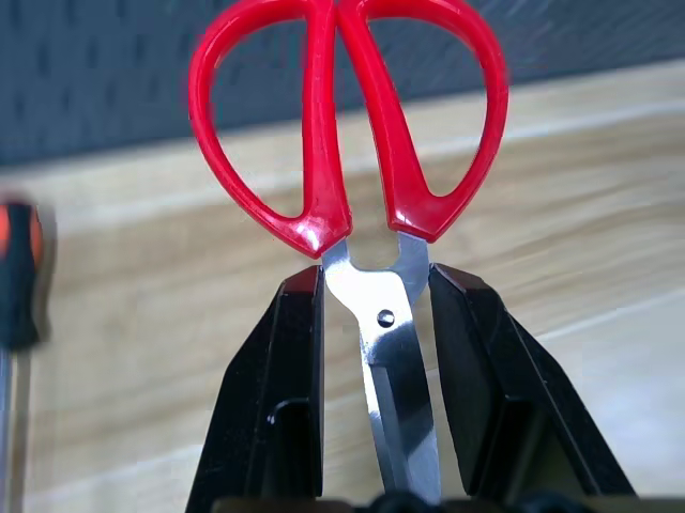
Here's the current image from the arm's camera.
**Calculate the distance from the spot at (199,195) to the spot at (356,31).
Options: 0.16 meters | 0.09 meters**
0.16 meters

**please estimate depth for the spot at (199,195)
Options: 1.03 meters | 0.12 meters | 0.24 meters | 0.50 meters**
0.24 meters

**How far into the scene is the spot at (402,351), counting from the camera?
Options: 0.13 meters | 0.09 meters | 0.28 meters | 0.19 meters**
0.09 meters

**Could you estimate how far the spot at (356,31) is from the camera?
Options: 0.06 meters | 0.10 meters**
0.10 meters

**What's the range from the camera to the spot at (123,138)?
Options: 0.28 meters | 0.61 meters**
0.28 meters

